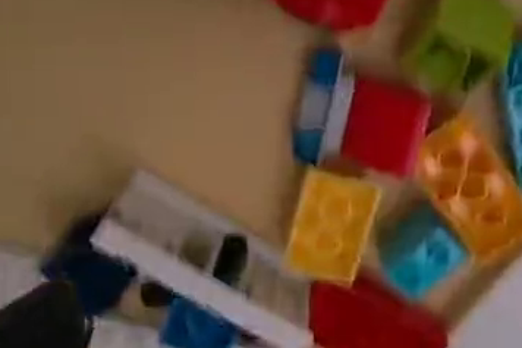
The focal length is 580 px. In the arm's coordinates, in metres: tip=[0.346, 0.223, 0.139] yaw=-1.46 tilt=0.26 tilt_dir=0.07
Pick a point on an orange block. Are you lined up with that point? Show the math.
Orange block: pixel (475, 185)
Going straight down, the gripper lands at: (323, 111)
Offset right in the picture: about 0.064 m
Offset up in the picture: about -0.032 m
Picture right, in the arm's axes = (cos(yaw), sin(yaw)) = (cos(-1.46), sin(-1.46)) = (0.111, -0.994)
Picture up, in the arm's axes = (-sin(yaw), cos(yaw)) = (0.994, 0.111)
Move = offset right * picture right + offset up * picture up = 0.064 * (0.111, -0.994) + (-0.032) * (0.994, 0.111) = (-0.025, -0.067) m
New position = tip + move = (0.346, 0.223) + (-0.025, -0.067) = (0.321, 0.156) m
Distance to move = sqrt((-0.025)^2 + (-0.067)^2) = 0.072 m
Lined up (within 0.02 m)? 0.072 >= 0.02, so no
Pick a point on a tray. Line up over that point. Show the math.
Tray: pixel (184, 65)
Going straight down, the gripper lands at: (323, 111)
Offset right in the picture: about -0.060 m
Offset up in the picture: about 0.018 m
Picture right, in the arm's axes = (cos(yaw), sin(yaw)) = (cos(-1.46), sin(-1.46)) = (0.111, -0.994)
Picture up, in the arm's axes = (-sin(yaw), cos(yaw)) = (0.994, 0.111)
Move = offset right * picture right + offset up * picture up = -0.060 * (0.111, -0.994) + 0.018 * (0.994, 0.111) = (0.011, 0.062) m
New position = tip + move = (0.346, 0.223) + (0.011, 0.062) = (0.357, 0.285) m
Distance to move = sqrt(0.011^2 + 0.062^2) = 0.063 m
Lined up already (within 0.02 m)? 0.063 >= 0.02, so no
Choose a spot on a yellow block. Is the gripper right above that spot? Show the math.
Yellow block: pixel (332, 222)
Going straight down, the gripper lands at: (323, 111)
Offset right in the picture: about 0.003 m
Offset up in the picture: about -0.048 m
Picture right, in the arm's axes = (cos(yaw), sin(yaw)) = (cos(-1.46), sin(-1.46)) = (0.111, -0.994)
Picture up, in the arm's axes = (-sin(yaw), cos(yaw)) = (0.994, 0.111)
Move = offset right * picture right + offset up * picture up = 0.003 * (0.111, -0.994) + (-0.048) * (0.994, 0.111) = (-0.047, -0.008) m
New position = tip + move = (0.346, 0.223) + (-0.047, -0.008) = (0.299, 0.215) m
Distance to move = sqrt((-0.047)^2 + (-0.008)^2) = 0.048 m
Lined up (within 0.02 m)? 0.048 >= 0.02, so no
